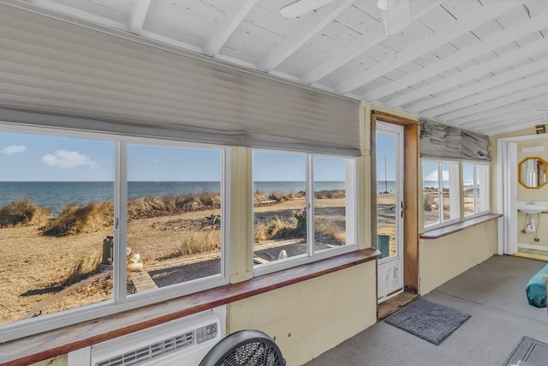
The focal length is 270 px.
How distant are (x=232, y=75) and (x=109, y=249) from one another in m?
1.25

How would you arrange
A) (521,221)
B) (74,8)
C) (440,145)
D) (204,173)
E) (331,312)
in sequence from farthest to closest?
(521,221) > (440,145) > (331,312) > (204,173) > (74,8)

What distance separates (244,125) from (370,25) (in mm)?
946

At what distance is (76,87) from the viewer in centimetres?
126

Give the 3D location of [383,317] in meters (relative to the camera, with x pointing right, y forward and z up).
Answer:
(1.08, 2.72, -1.33)

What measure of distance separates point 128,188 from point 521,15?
2518 millimetres

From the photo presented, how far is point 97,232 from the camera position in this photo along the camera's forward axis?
144cm

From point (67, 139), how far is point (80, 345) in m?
0.95

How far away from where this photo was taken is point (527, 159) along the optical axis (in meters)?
5.03

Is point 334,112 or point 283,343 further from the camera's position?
point 334,112

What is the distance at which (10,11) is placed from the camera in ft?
3.76

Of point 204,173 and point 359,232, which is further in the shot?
point 359,232

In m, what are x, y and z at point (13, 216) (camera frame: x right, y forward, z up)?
(-1.18, 1.24, -0.15)

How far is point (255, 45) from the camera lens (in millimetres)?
1674

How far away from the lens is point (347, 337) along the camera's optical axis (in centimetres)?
238

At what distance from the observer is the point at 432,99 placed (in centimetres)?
284

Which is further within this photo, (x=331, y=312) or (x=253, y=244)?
(x=331, y=312)

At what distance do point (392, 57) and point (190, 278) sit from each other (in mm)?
2032

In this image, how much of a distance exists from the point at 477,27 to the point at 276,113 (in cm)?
137

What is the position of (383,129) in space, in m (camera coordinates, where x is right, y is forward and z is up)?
(1.24, 3.11, 0.60)

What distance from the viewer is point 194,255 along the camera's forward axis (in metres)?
1.78

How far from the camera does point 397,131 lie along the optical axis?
10.7 feet

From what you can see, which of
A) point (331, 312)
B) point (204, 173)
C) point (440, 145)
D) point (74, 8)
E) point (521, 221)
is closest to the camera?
point (74, 8)
